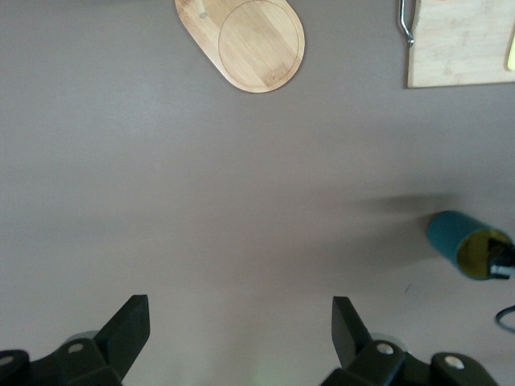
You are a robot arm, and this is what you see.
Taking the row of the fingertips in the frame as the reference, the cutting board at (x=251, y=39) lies above it.
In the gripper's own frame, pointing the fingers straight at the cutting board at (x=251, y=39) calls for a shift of 0.3 centimeters left and 27.0 centimeters up.
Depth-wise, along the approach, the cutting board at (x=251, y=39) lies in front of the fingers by 32.6 centimeters.
